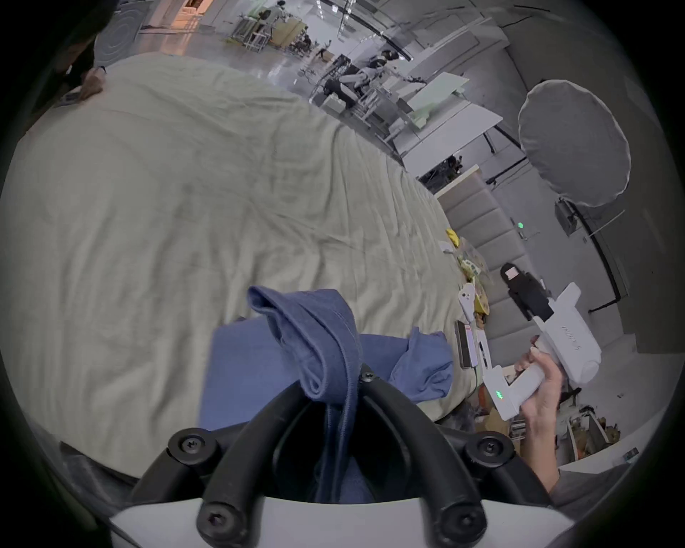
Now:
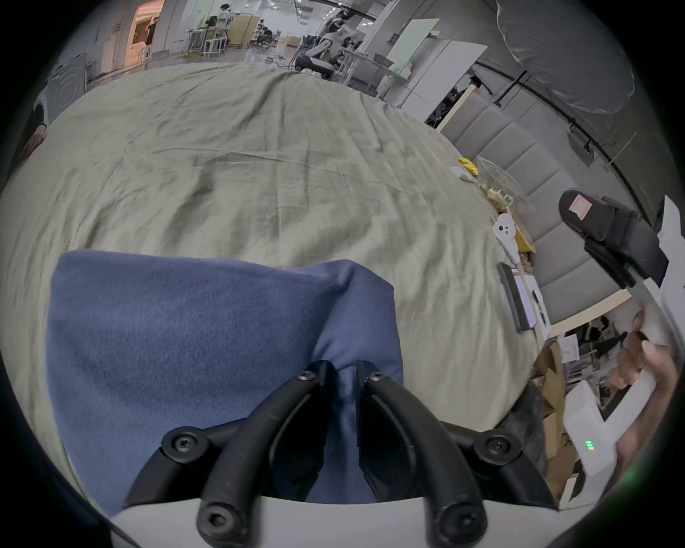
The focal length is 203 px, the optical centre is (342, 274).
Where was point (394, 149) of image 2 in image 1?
[405, 231]
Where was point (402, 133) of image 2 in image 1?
[411, 210]
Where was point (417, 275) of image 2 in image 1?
[409, 326]
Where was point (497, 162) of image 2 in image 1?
[473, 242]
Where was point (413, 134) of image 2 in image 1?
[418, 209]
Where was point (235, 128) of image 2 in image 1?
[323, 206]
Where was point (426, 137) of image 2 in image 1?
[426, 210]
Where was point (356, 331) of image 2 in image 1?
[389, 349]
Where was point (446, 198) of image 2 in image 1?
[430, 272]
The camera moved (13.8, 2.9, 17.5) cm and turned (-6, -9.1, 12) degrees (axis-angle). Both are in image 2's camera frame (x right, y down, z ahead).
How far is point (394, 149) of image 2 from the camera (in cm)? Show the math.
Match in image 1: (405, 231)
Lens distortion: too large to triangulate
Estimated depth: about 38.6 cm
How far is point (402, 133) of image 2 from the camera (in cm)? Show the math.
Match in image 1: (411, 210)
Lens distortion: too large to triangulate
Estimated depth: about 49.8 cm
